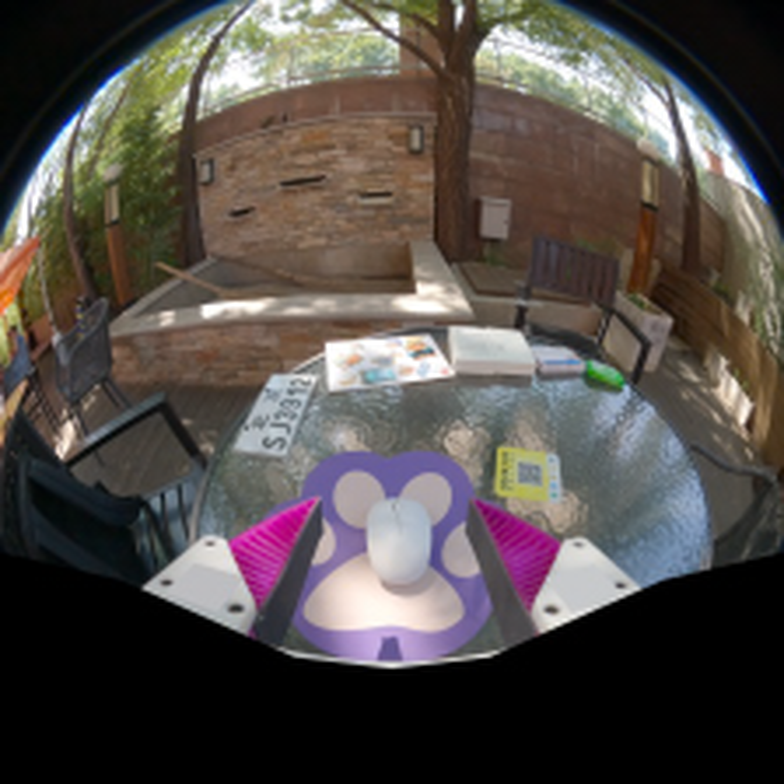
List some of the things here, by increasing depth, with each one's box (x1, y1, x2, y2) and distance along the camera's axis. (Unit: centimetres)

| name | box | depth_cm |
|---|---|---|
| purple paw mouse pad | [270, 452, 490, 662] | 22.4 |
| white computer mouse | [368, 497, 430, 584] | 25.4 |
| yellow QR code card | [494, 448, 560, 500] | 35.0 |
| white license plate | [234, 374, 315, 458] | 44.0 |
| green object | [584, 360, 626, 388] | 49.5 |
| white box | [448, 326, 536, 378] | 52.1 |
| colorful paper booklet | [326, 336, 455, 392] | 54.8 |
| black patio chair | [514, 238, 651, 385] | 118.5 |
| white electrical box | [480, 196, 511, 238] | 262.8 |

